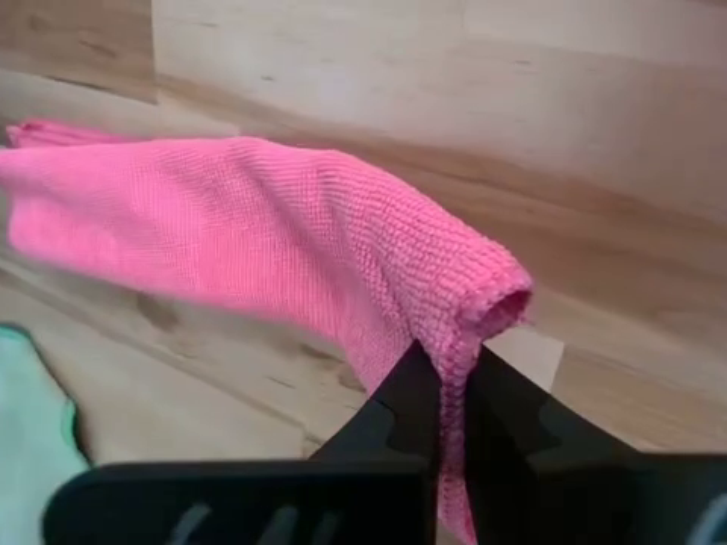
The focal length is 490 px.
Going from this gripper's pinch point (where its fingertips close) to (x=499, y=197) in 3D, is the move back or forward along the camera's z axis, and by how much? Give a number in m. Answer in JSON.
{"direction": "forward", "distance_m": 0.051}

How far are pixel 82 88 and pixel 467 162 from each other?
200 millimetres

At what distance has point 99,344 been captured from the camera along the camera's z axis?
31.3 cm

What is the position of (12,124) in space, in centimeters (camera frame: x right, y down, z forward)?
(-19.6, -8.3, 28.9)

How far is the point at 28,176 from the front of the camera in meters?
0.23

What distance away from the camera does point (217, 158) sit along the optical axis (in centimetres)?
18.5

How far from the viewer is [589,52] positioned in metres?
0.13

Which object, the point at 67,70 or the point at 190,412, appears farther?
the point at 190,412

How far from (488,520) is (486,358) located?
0.094 ft

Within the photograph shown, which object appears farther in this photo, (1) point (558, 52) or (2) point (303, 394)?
(2) point (303, 394)

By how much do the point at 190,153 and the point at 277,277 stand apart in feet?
0.20

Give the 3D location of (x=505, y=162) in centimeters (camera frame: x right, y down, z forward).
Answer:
(4.6, -3.5, 15.4)

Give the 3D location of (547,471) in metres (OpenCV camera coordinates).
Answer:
(0.020, 0.021, 0.051)

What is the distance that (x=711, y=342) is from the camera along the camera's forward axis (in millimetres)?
138

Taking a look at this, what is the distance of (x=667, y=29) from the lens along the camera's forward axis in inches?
4.83

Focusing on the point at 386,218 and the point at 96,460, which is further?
the point at 96,460

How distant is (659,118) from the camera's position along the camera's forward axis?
0.13m

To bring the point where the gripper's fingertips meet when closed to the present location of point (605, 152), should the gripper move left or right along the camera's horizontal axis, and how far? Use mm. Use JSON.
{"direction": "right", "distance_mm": 52}

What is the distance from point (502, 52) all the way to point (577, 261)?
0.225 feet

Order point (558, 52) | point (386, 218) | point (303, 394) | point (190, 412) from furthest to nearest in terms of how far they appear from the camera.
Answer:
point (190, 412), point (303, 394), point (558, 52), point (386, 218)

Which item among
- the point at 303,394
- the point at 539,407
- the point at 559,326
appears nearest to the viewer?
the point at 539,407

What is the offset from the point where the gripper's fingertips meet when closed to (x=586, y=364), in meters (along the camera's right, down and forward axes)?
(0.056, 0.012, 0.052)

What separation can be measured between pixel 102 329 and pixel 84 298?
0.02m

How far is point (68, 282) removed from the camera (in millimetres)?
309

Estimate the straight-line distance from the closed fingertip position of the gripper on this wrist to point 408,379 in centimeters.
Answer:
2.9

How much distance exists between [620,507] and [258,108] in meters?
0.19

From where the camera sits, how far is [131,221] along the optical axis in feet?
0.69
